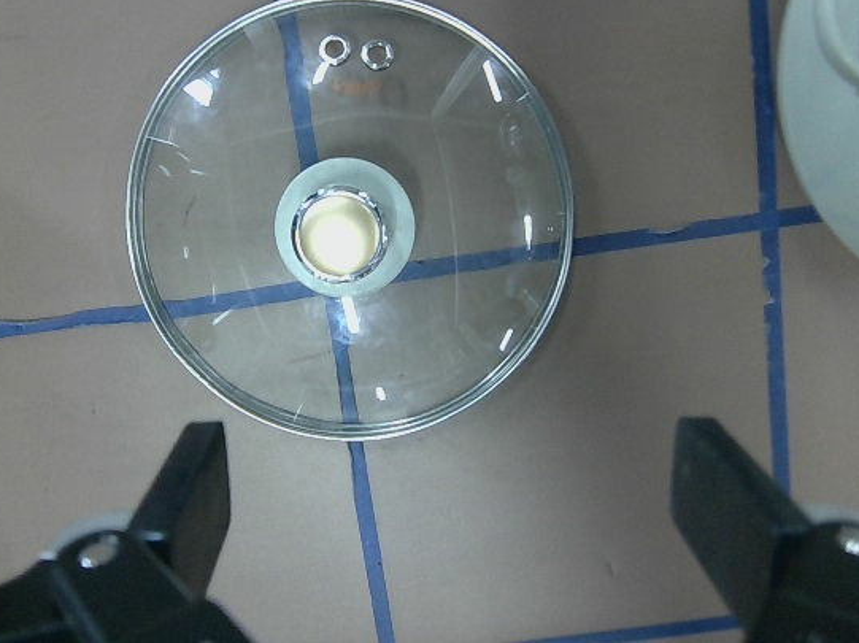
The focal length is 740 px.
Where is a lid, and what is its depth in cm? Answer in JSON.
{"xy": [353, 197], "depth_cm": 34.1}
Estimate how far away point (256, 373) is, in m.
0.415
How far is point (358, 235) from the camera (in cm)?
33.5
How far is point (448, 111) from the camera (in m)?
0.391
